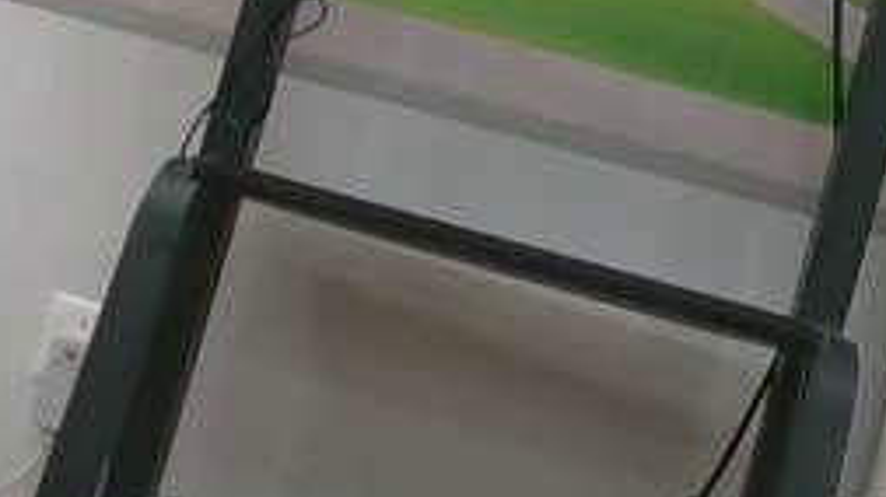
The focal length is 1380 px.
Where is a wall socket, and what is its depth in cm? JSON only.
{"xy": [64, 309], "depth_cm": 129.6}
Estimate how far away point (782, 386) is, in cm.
113.0
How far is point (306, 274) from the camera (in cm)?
129.4
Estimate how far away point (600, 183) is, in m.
1.282
